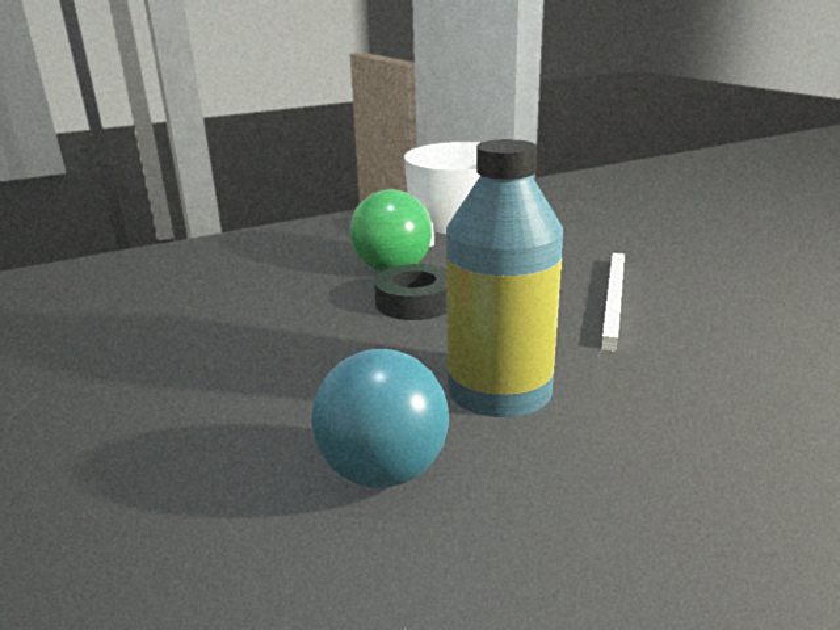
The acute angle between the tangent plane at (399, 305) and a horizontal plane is 90°.
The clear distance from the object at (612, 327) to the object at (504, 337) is 5 centimeters.
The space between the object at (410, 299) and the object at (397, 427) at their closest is 13 centimeters.
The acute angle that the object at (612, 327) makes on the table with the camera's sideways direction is 74°.
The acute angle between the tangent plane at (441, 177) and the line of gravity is 2°.
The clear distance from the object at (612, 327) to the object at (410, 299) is 11 centimeters.
